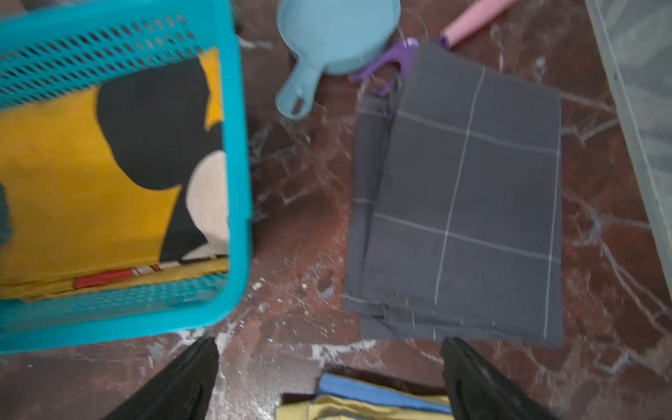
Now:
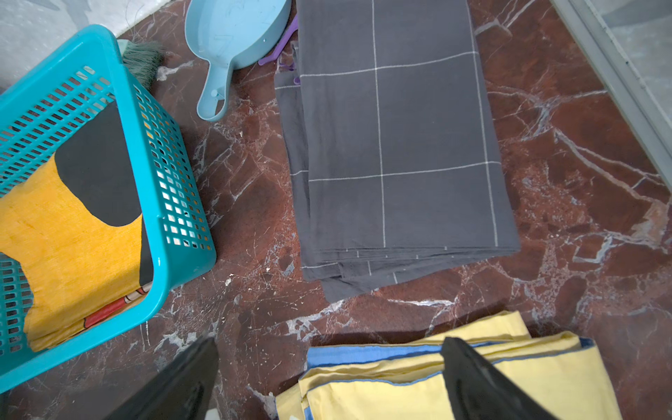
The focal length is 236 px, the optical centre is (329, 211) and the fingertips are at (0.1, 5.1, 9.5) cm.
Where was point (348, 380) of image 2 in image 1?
[358, 417]
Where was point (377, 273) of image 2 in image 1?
[420, 326]
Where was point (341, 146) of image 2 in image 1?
[415, 191]
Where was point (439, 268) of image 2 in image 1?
[476, 337]
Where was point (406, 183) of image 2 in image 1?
[468, 250]
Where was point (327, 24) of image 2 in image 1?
[437, 74]
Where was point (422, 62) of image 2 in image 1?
[510, 142]
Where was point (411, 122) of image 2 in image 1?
[487, 194]
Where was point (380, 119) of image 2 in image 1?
[460, 179]
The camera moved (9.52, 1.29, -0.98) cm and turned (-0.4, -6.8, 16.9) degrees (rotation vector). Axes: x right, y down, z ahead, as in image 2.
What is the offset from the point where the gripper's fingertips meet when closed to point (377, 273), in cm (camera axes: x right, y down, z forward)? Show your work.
Match in image 1: (420, 326)
Lens distortion: small
With the camera's turn undone = (420, 326) rotated by (0.4, 6.8, -16.9) degrees = (485, 294)
Shift in x = 485 − 377 = 108 px
Pixels from centre = 485 − 329 = 156 px
Depth = (focal length × move right − pixels from centre × move ahead) / shift = (236 × 9.52 − 156 × (-0.98)) / 108 = (2246.72 − (-152.88)) / 108 = 2399.6 / 108 = 22.2 cm
Right of the camera ≈ 4.6 cm
Down from the camera ≈ 5.5 cm
Offset = (right, down, depth) − fingertips = (4.6, 5.5, 22.2) − (0.1, 5.1, 9.5) = (4.5, 0.4, 12.7) cm
Between the fingers? no
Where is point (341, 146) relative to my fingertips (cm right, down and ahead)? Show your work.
Match in image 1: (415, 191)
Lens distortion: small
With the camera's turn undone = (415, 191) rotated by (0.4, 6.8, -16.9) degrees = (437, 159)
Shift in x = 437 − 341 = 96 px
Pixels from centre = 437 − 329 = 108 px
Depth = (focal length × move right − pixels from centre × move ahead) / shift = (236 × 9.52 − 108 × (-0.98)) / 96 = (2246.72 − (-105.84)) / 96 = 2352.56 / 96 = 24.5 cm
Right of the camera ≈ 1.2 cm
Down from the camera ≈ -6.3 cm
Offset = (right, down, depth) − fingertips = (1.2, -6.3, 24.5) − (0.1, 5.1, 9.5) = (1.1, -11.4, 15.0) cm
Between the fingers? no
